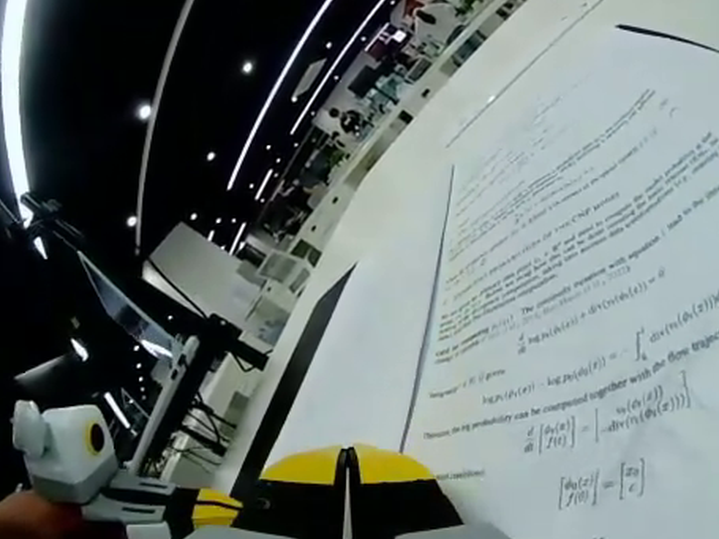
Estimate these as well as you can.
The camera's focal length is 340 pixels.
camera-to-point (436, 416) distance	0.3 feet.
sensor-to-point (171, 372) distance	1.3 feet.
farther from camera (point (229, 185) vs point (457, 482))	Point (229, 185).
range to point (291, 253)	10.9 feet.
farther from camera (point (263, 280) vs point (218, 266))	Point (218, 266).
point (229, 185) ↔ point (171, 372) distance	18.0 feet.
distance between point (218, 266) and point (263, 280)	4.1 feet.
